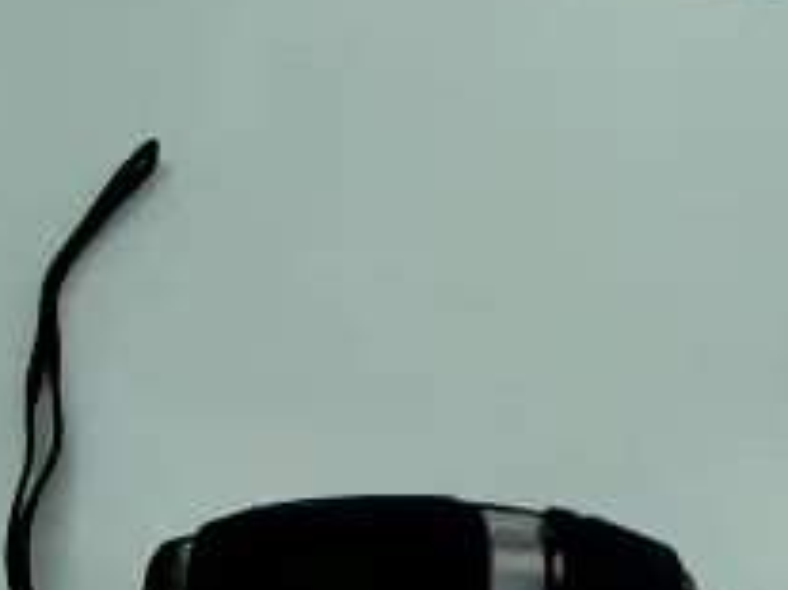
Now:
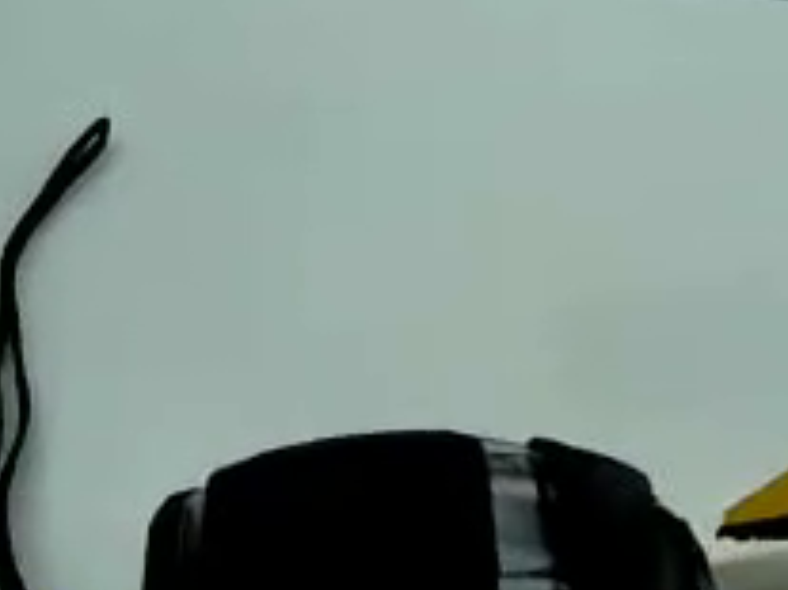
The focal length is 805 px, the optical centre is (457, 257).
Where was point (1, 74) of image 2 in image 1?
[58, 96]
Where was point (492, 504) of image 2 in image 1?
[491, 581]
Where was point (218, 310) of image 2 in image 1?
[262, 337]
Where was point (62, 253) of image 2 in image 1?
[107, 275]
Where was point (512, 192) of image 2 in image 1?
[579, 212]
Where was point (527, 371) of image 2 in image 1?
[585, 405]
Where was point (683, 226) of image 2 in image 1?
[762, 247]
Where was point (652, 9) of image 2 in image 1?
[735, 15]
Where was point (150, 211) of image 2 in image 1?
[199, 234]
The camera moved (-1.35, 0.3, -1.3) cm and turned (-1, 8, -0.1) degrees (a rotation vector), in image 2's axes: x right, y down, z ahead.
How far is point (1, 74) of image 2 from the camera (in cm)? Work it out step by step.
Match in image 1: (58, 96)
Lens distortion: too large to triangulate
Estimated depth: about 23.8 cm
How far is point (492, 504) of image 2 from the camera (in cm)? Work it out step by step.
Match in image 1: (491, 581)
Lens distortion: too large to triangulate
Estimated depth: about 9.3 cm
